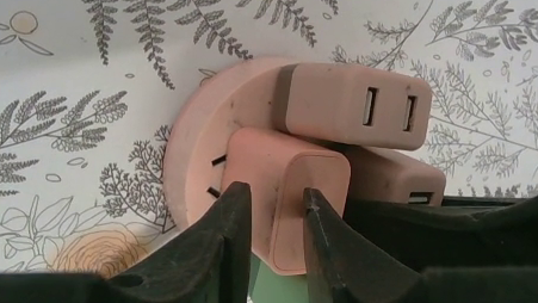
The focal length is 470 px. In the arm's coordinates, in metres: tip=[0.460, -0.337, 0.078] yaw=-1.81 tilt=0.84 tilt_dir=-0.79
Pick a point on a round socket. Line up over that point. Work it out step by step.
Round socket: pixel (205, 121)
Spot straight below the gripper: (266, 190)
Offset right in the picture ≈ -0.005 m
Offset up in the picture ≈ 0.018 m
Picture right, in the arm's axes = (cos(yaw), sin(yaw)) = (cos(-1.81), sin(-1.81)) = (-0.237, -0.972)
Picture up, in the arm's axes = (-sin(yaw), cos(yaw)) = (0.972, -0.237)
Move = offset right × picture right + offset up × picture up = -0.005 × (-0.237, -0.972) + 0.018 × (0.972, -0.237) = (0.019, 0.001) m
New position = tip + move = (0.460, -0.337) + (0.019, 0.001) = (0.479, -0.336) m
Length of the move = √(0.019² + 0.001²) = 0.019 m
Already lined up (within 0.02 m)? 0.019 < 0.02, so yes
